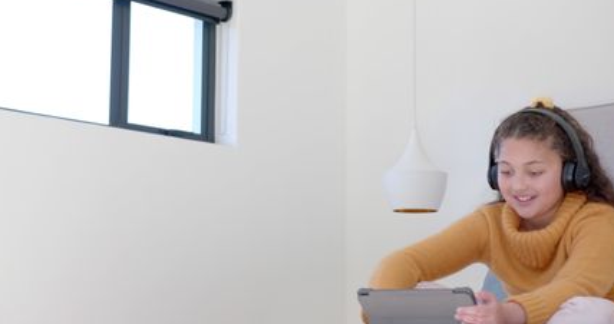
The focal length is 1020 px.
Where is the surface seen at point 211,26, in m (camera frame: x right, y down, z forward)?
(-0.37, -0.53, 3.95)

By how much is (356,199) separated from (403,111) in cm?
43

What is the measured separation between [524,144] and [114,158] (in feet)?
5.61

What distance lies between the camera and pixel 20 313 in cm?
308

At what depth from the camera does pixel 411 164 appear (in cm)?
334

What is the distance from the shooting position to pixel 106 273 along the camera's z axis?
3337 millimetres

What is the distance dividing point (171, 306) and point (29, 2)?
1.14m

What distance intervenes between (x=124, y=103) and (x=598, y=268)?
212cm

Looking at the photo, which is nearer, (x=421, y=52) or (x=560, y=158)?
(x=560, y=158)

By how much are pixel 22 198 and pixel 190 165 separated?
2.36 feet

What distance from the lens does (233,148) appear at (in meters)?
3.82

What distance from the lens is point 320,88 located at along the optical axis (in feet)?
13.8

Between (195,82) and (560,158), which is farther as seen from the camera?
(195,82)

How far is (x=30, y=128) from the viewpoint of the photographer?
3151 mm

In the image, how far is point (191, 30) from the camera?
12.9 ft

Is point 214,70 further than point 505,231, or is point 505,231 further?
point 214,70

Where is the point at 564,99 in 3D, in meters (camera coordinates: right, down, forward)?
(0.91, -0.22, 3.61)

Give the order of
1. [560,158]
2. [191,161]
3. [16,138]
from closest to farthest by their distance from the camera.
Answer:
[560,158] < [16,138] < [191,161]

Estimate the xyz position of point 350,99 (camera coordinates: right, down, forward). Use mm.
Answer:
(185, -264, 4311)

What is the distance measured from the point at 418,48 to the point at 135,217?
137cm

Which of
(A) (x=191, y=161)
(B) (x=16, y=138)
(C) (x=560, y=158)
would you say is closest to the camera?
(C) (x=560, y=158)

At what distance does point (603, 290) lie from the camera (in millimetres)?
1850

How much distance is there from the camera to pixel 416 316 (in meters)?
1.64
